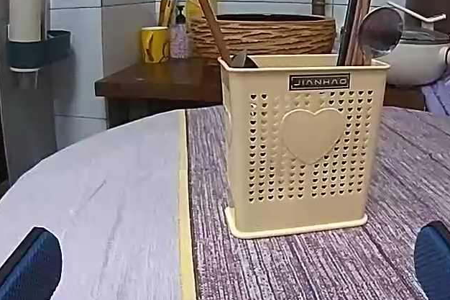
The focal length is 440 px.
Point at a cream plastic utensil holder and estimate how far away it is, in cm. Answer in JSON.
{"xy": [301, 144], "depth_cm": 37.0}
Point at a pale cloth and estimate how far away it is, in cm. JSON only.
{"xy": [95, 229], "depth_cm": 39.2}
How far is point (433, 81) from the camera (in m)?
0.979
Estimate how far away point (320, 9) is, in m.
1.309
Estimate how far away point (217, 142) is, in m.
0.623
